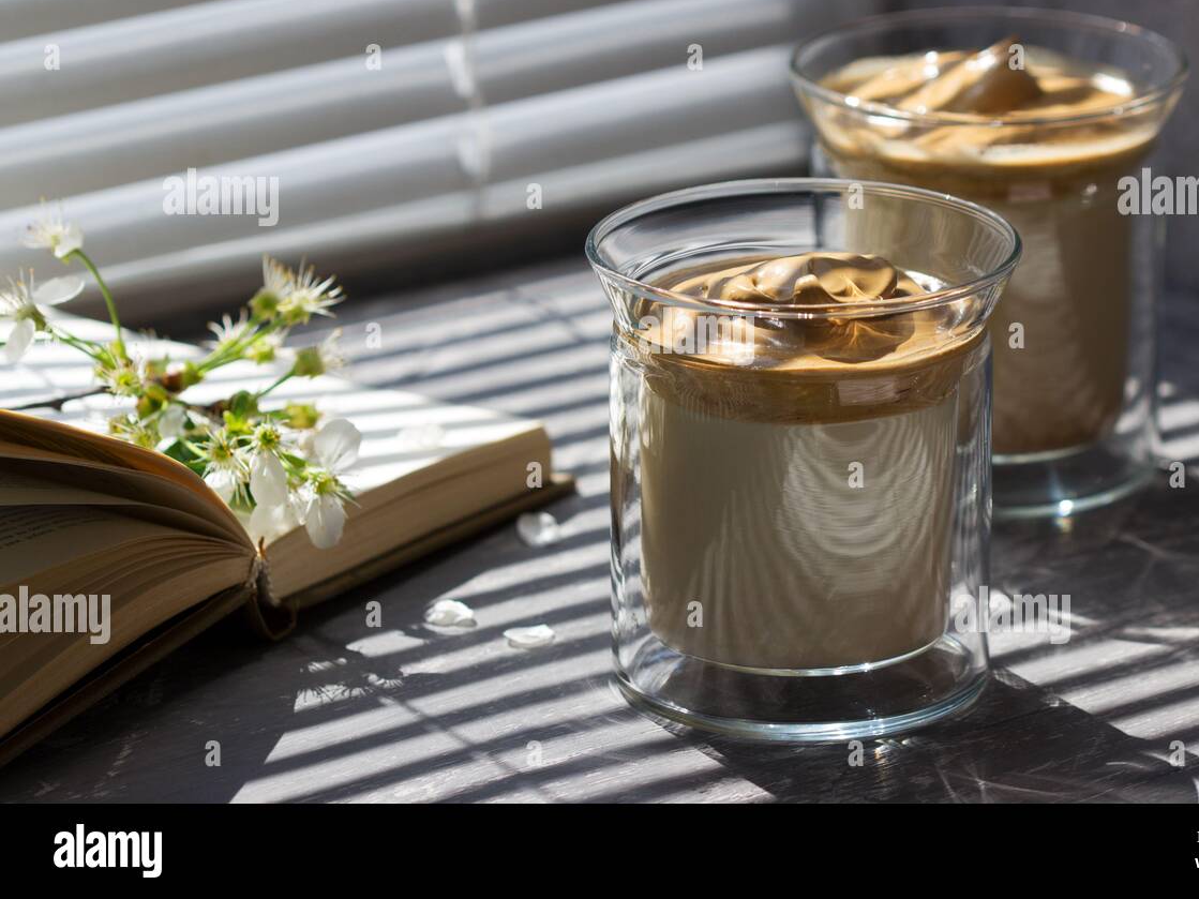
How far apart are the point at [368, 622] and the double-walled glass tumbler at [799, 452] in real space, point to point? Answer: 12.4 cm
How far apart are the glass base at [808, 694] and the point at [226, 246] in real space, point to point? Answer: 30.9 cm
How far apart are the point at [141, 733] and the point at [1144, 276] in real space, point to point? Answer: 26.6 cm
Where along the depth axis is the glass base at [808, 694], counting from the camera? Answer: 51.7 cm
